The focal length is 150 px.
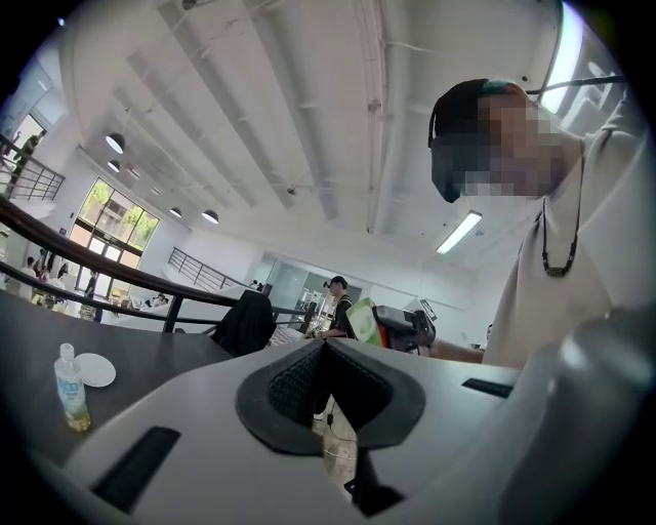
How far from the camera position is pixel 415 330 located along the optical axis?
0.243 m

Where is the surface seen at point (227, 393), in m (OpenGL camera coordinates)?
(-0.041, -0.054, -0.046)

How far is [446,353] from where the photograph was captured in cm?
24.8

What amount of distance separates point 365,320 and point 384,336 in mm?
45

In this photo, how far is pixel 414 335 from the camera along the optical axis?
0.802 ft

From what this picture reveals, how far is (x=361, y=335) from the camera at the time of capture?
0.231m

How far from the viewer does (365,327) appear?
0.766 feet

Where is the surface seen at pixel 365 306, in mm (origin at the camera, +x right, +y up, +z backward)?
(63, -73, -247)

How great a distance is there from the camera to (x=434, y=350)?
0.244 m

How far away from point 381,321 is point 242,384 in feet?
0.699

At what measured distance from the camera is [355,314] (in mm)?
257

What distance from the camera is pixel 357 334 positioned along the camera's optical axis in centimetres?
23.7

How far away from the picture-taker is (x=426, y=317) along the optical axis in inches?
10.23

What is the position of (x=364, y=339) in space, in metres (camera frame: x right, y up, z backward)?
(0.058, -0.122, -0.224)
